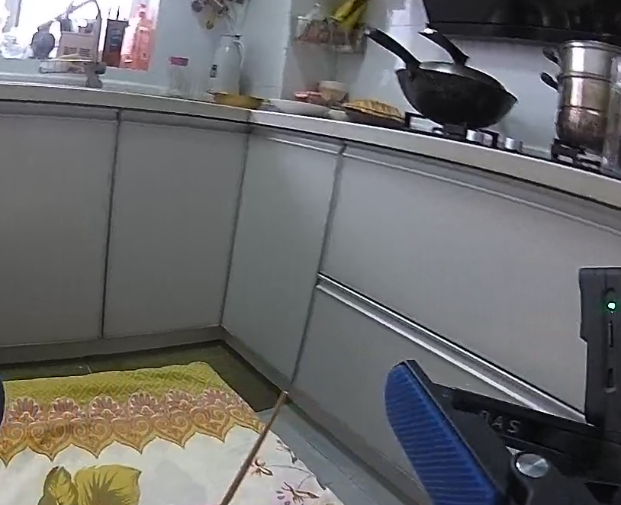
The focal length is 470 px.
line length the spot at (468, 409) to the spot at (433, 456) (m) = 0.133
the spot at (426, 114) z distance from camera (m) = 1.167
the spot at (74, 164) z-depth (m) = 1.047
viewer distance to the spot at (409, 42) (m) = 1.565
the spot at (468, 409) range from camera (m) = 0.216
